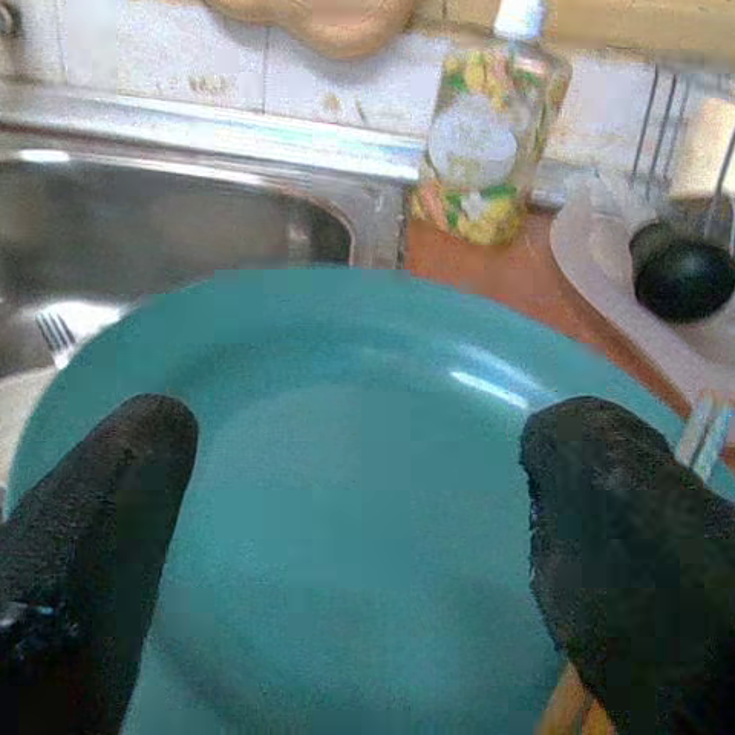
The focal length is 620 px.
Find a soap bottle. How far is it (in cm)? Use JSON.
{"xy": [501, 88], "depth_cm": 38.4}
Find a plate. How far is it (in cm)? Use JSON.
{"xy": [345, 593], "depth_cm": 18.1}
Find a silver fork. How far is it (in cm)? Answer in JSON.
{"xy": [48, 320], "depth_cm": 54.5}
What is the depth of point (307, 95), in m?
0.532
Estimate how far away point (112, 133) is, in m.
0.537
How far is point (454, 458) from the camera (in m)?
0.234
